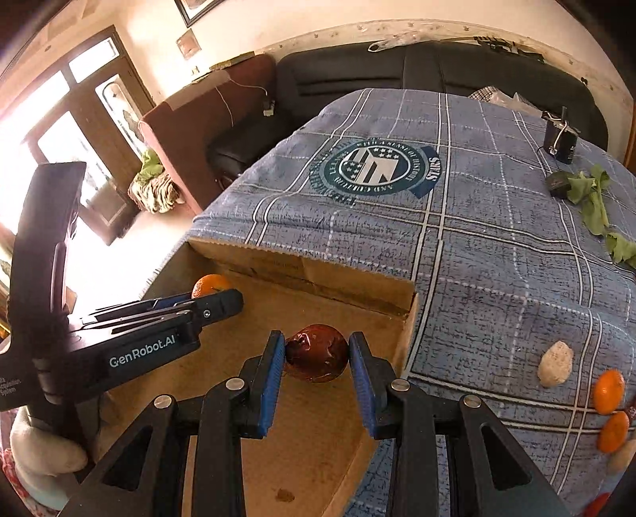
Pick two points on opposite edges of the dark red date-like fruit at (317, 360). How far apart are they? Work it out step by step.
Physical span ≈ 3.1 cm
Edges: (317, 323), (317, 383)
Apparent span = 383 - 323 = 60 px
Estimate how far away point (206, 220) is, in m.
0.267
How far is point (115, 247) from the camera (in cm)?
210.0
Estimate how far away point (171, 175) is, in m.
1.202
